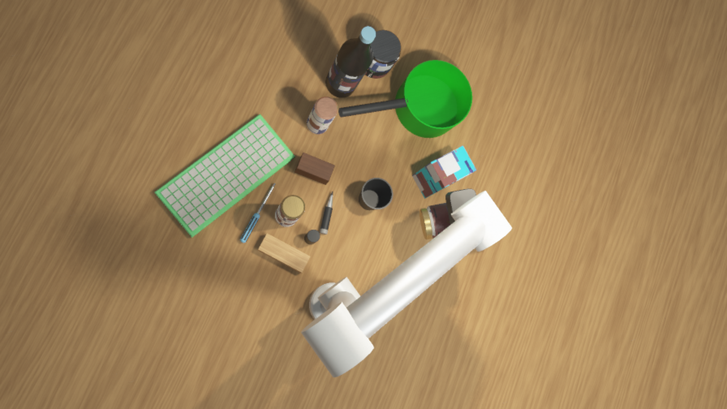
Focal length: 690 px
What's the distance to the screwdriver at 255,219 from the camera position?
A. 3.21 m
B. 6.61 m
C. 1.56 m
C
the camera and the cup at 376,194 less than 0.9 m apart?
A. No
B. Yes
A
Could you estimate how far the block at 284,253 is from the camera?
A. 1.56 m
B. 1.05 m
A
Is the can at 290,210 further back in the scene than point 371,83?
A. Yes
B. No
B
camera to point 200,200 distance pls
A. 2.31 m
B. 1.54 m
B
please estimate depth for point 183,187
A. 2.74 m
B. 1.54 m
B
